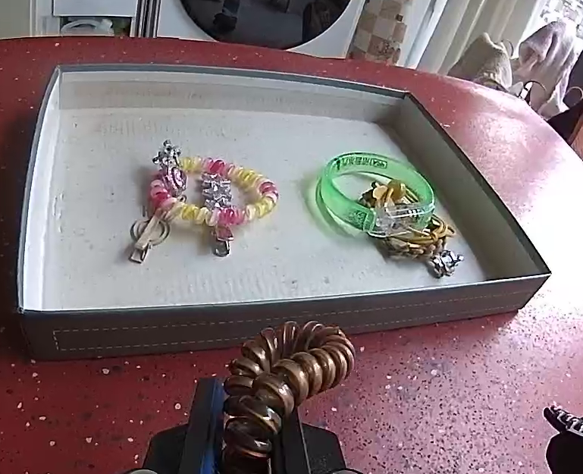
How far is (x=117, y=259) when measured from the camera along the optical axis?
0.22 meters

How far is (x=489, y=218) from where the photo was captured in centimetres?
31.3

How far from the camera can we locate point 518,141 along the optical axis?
0.50m

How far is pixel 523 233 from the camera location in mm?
285

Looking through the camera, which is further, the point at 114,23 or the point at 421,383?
the point at 114,23

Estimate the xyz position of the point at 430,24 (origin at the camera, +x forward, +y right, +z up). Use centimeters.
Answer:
(144.7, 48.7, 73.0)

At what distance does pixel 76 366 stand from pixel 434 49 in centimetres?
136.4

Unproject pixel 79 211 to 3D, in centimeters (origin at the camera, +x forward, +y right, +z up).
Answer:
(23.8, -11.5, 1.5)

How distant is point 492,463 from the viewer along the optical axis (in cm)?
19.9

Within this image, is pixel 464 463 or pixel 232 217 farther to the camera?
pixel 232 217

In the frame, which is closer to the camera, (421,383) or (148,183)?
(421,383)

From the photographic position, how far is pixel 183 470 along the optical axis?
0.247 feet

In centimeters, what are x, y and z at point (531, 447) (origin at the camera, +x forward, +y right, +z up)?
(21.1, 13.3, -11.0)

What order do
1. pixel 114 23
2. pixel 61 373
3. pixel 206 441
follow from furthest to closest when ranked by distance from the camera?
pixel 114 23
pixel 61 373
pixel 206 441

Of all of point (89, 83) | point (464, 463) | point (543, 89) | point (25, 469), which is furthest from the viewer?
point (543, 89)

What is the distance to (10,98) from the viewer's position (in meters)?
0.30

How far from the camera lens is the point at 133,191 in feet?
0.85

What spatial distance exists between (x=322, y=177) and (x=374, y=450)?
16.8cm

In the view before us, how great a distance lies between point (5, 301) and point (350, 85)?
30.2 cm

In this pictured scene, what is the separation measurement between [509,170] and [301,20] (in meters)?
0.99

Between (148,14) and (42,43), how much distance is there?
0.71 meters

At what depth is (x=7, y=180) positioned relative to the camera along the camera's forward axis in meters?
0.24
